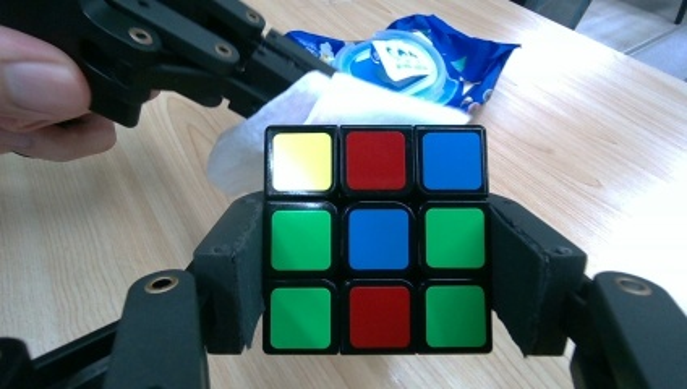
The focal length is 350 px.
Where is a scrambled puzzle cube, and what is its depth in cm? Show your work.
Pixel: (378, 258)
Opposite edges: (376, 127), (376, 352)
Span in the image = 352 − 127 = 225 px
Physical span ≈ 5.5 cm
Depth = focal length × physical span / span in the image = 350 × 5.5 / 225 = 8.6 cm
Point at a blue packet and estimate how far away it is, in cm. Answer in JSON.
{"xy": [438, 65], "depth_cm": 29.8}
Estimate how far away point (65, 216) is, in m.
0.20
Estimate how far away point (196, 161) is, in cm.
23.5
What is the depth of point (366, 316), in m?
0.08
